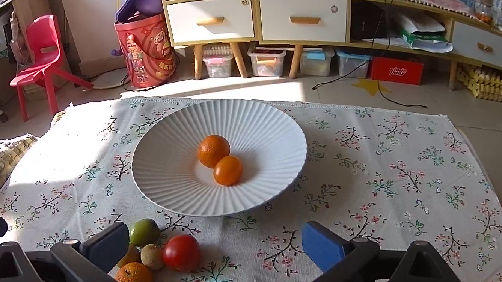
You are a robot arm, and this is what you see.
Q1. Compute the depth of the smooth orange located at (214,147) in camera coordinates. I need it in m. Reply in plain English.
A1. Along the camera's viewing axis, the smooth orange located at (214,147) is 0.332m out.

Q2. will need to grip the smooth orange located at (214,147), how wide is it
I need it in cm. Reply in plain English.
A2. The smooth orange located at (214,147) is approximately 4.1cm in width.

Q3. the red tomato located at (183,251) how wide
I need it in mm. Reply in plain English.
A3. For the red tomato located at (183,251), the width is 36mm.

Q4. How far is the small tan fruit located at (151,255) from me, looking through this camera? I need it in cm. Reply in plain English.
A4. The range from the camera to the small tan fruit located at (151,255) is 25.4cm.

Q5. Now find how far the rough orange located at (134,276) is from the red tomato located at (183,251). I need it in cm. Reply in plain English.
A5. The 3D distance between the red tomato located at (183,251) and the rough orange located at (134,276) comes to 5.1cm.

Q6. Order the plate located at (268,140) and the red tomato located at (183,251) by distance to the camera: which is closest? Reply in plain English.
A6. In this photo, of the plate located at (268,140) and the red tomato located at (183,251), the one closer to the camera is the red tomato.

